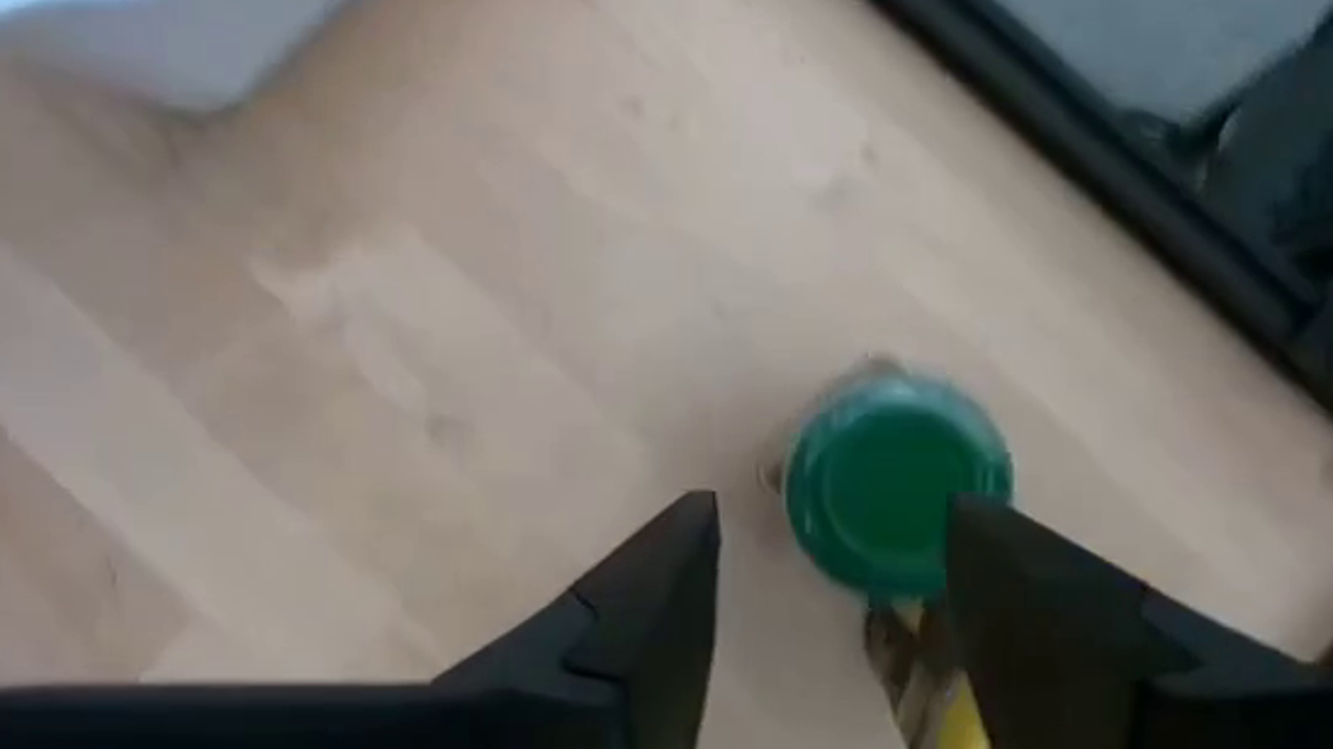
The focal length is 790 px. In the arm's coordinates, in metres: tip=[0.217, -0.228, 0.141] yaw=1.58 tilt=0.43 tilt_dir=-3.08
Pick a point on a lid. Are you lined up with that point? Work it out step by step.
Lid: at (901, 446)
Where the gripper would land: (815, 501)
Gap right in the picture: about 0.016 m
Gap up in the picture: about 0.010 m
Picture right, in the arm's axes = (cos(yaw), sin(yaw)) = (cos(1.58), sin(1.58)) = (-0.009, 1.000)
Picture up, in the arm's axes = (-sin(yaw), cos(yaw)) = (-1.000, -0.009)
Move = gap right * picture right + gap up * picture up = 0.016 * (-0.009, 1.000) + 0.010 * (-1.000, -0.009) = (-0.010, 0.016) m
Goal = tip + move = (0.217, -0.228) + (-0.010, 0.016) = (0.207, -0.212) m
Length of the move = sqrt((-0.010)^2 + 0.016^2) = 0.019 m
Lined up (within 0.02 m)? 0.019 < 0.02, so yes
